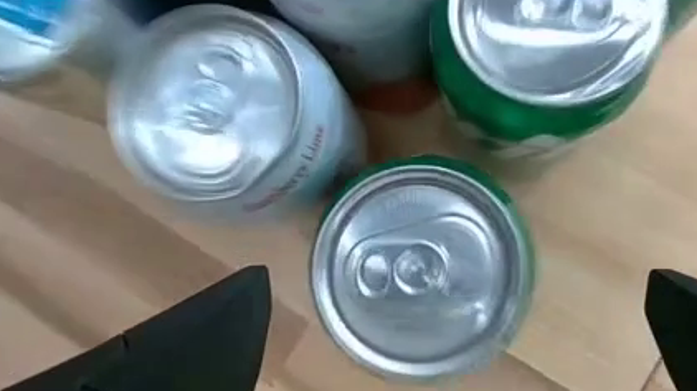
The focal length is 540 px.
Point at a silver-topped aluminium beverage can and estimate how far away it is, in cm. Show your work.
Position in the image: (237, 132)
Endpoints: (156, 22), (297, 207)
Span in the image = √((297 − 156)² + (207 − 22)²) = 233 px
Real span ≈ 6.6 cm
Distance from the camera = focal length × real span ÷ span in the image = 540 × 6.6 ÷ 233 = 15.3 cm
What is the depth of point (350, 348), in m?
0.135
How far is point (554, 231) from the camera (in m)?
0.256
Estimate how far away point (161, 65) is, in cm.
15.0
